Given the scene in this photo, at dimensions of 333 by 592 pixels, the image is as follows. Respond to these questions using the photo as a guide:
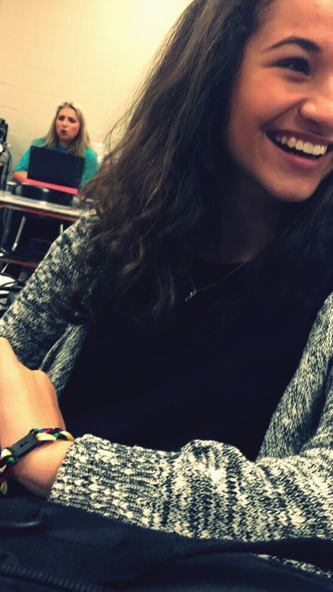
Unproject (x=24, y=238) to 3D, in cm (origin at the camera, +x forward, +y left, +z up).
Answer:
(332, 83, 34)

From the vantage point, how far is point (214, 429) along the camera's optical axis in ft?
2.43

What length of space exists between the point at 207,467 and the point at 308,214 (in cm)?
48

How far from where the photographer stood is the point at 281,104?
0.78 m

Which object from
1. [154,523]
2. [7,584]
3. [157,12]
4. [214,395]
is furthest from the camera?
[157,12]

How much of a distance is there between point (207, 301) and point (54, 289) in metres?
0.30

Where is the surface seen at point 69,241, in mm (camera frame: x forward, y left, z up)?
(1024, 176, 100)

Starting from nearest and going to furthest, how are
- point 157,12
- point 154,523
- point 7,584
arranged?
point 7,584 < point 154,523 < point 157,12

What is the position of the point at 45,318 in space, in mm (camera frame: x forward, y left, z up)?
(988, 213, -39)

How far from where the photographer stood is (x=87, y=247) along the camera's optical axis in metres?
0.98

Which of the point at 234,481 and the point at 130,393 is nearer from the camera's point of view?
the point at 234,481

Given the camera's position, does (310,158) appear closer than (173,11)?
Yes

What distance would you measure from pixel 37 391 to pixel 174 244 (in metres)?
0.33

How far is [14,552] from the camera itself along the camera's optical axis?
37cm

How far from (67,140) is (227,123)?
14.5ft

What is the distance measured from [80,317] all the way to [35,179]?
278 centimetres

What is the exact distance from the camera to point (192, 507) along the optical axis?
0.47 metres

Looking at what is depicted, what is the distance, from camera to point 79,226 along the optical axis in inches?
40.8

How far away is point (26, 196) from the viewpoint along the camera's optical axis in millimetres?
3279

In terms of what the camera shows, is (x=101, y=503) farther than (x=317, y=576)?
Yes

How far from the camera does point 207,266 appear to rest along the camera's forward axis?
0.88m

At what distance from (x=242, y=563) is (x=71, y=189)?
10.5ft

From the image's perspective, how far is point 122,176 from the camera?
100cm
